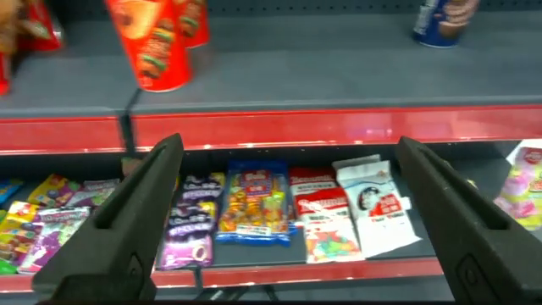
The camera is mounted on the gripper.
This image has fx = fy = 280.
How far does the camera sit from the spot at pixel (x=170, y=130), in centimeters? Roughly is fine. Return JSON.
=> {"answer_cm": 30}
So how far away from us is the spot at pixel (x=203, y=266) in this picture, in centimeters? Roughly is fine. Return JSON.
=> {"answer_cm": 59}
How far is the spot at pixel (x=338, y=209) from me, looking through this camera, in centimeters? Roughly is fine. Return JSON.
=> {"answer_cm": 64}
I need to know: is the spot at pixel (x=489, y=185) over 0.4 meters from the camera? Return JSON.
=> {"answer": true}
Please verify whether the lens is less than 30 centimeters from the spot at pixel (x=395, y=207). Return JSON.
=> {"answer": false}
